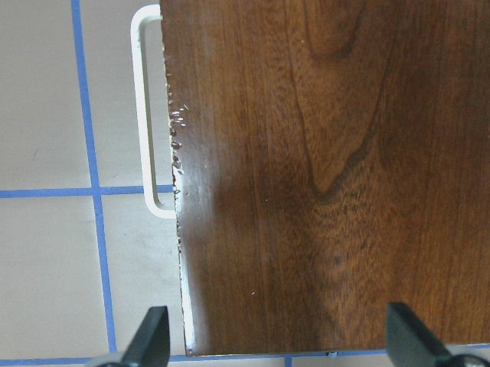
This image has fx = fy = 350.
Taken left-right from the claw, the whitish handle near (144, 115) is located 3.7 in to the left.
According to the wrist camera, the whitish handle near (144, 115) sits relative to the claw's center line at 3.9 in up.
